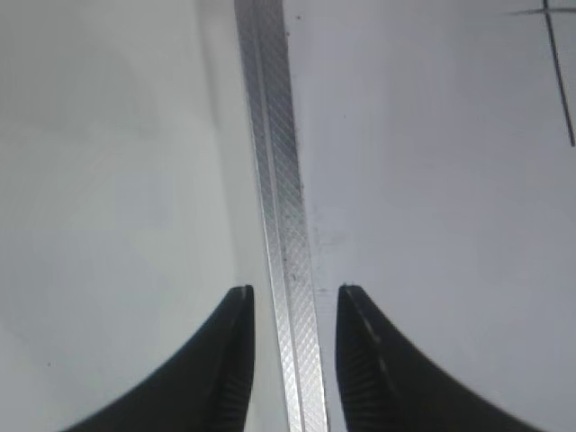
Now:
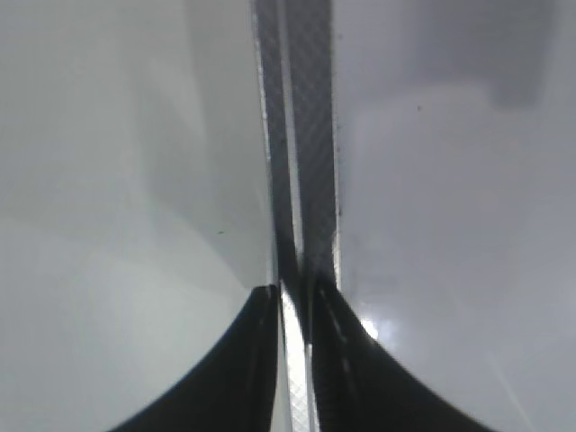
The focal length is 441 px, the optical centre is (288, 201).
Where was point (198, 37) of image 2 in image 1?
[212, 80]
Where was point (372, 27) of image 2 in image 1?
[313, 70]
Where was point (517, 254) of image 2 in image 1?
[424, 212]
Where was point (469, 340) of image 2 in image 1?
[400, 278]
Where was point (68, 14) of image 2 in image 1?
[139, 71]
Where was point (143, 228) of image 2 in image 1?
[178, 199]
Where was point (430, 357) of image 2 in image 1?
[375, 292]
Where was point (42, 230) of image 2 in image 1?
[115, 203]
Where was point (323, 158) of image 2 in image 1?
[290, 151]
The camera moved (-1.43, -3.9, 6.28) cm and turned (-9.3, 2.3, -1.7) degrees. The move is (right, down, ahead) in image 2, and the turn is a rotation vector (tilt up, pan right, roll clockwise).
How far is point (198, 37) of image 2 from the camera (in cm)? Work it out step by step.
In image 1: (212, 80)
Lens distortion: small
Corrected for the turn = (212, 80) rotated by (9.3, -2.3, 1.7) degrees = (193, -5)
Shift in y = -5 − 37 = -42 px
Pixels from centre = -5 − 201 = -206 px
Depth = (focal length × move down − pixels from centre × move ahead) / shift = (441 × (-3.9) − (-206) × 6.28) / (-42) = (-1719.9 − (-1293.68)) / (-42) = -426.22 / (-42) = 10.1 cm
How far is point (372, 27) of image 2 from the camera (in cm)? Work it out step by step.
In image 1: (313, 70)
Lens distortion: small
Corrected for the turn = (313, 70) rotated by (9.3, -2.3, 1.7) degrees = (302, -12)
Shift in x = 302 − 372 = -70 px
Pixels from centre = 302 − 288 = 14 px
Depth = (focal length × move right − pixels from centre × move ahead) / shift = (441 × (-1.43) − 14 × 6.28) / (-70) = (-630.63 − 87.92) / (-70) = -718.55 / (-70) = 10.3 cm
